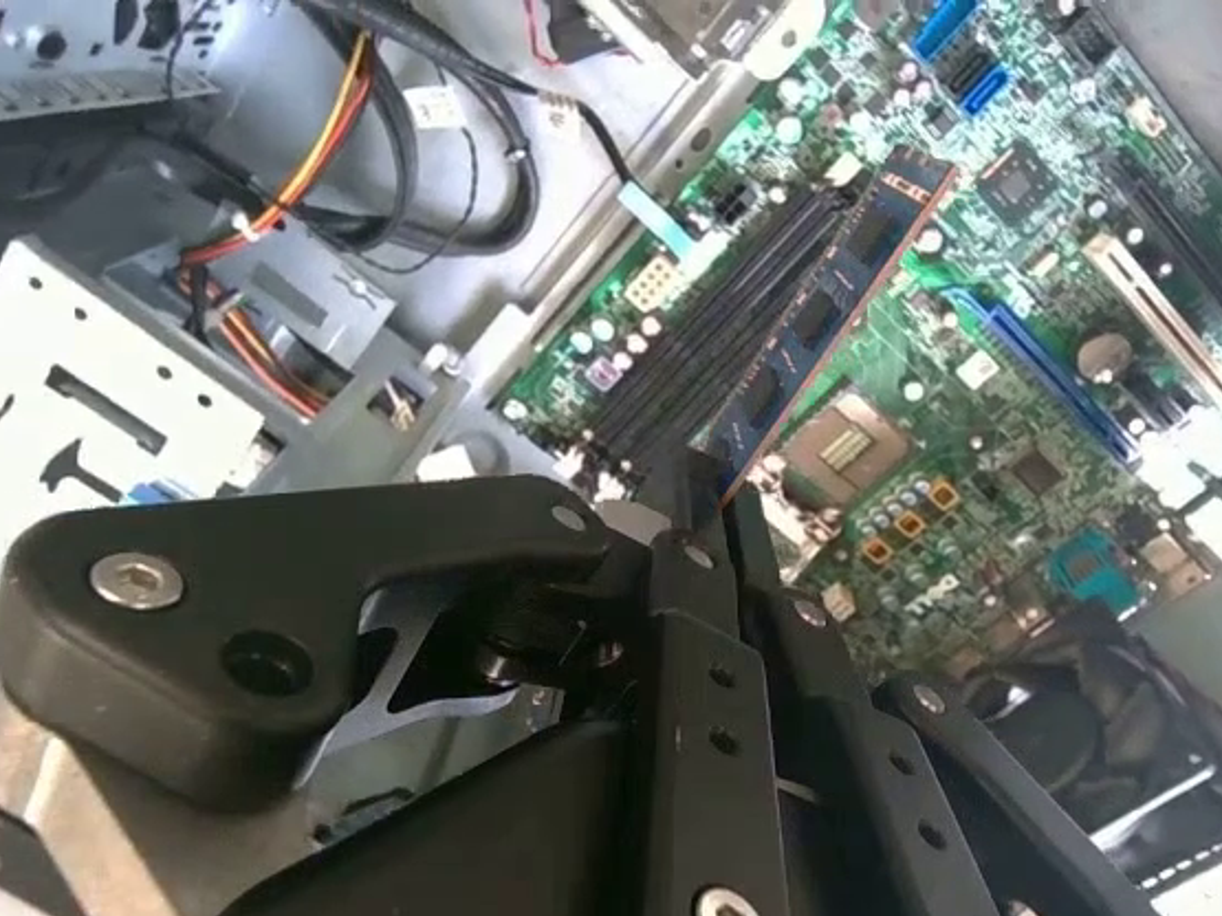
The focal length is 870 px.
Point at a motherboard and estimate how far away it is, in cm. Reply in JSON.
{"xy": [1093, 335], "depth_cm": 32.9}
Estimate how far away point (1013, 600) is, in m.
0.389
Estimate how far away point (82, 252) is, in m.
0.242
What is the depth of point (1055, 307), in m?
0.326
